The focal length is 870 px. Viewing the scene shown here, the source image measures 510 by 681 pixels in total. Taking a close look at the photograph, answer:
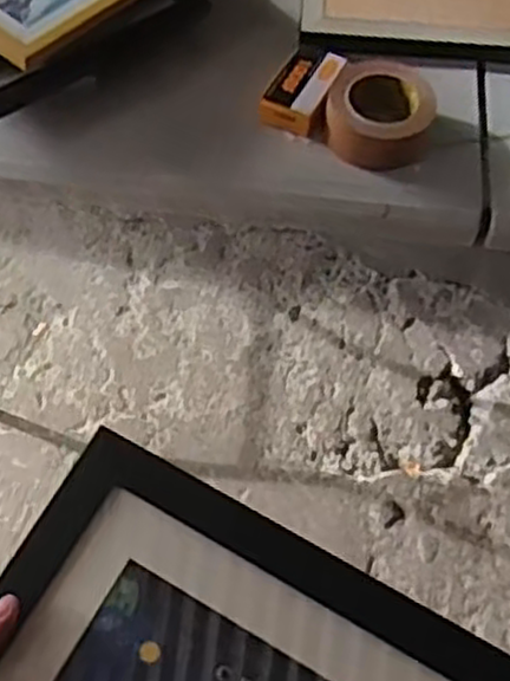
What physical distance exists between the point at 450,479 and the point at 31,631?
4.030 feet

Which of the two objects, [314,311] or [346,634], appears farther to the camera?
[314,311]

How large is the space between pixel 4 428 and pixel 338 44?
2.947 ft

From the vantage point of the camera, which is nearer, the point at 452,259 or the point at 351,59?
the point at 351,59

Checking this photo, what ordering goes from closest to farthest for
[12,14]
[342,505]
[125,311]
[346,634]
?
1. [346,634]
2. [12,14]
3. [342,505]
4. [125,311]

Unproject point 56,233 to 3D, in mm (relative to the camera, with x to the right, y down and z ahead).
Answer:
(-415, -222, 1799)

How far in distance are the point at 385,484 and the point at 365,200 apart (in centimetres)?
72.6

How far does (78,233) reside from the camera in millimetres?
1806

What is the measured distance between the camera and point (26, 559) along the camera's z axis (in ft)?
1.569

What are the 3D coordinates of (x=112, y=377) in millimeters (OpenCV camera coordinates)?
(-269, 71, 1631)

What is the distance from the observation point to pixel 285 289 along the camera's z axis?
1766mm

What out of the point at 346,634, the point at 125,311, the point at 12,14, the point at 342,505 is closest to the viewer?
the point at 346,634

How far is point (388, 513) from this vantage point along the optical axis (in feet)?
5.000

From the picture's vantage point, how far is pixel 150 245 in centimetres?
180.4

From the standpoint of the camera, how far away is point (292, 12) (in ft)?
3.559

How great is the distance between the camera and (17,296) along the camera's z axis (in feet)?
5.629

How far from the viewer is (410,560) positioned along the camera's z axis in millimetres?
1473

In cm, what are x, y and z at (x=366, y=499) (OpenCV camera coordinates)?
(19.5, 27.9, 153.5)

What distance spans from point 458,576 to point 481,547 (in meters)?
0.073

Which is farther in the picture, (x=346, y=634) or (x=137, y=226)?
(x=137, y=226)

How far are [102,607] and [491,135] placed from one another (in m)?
0.769

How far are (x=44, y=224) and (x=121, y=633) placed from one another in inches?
57.09

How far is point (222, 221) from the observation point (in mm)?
1842
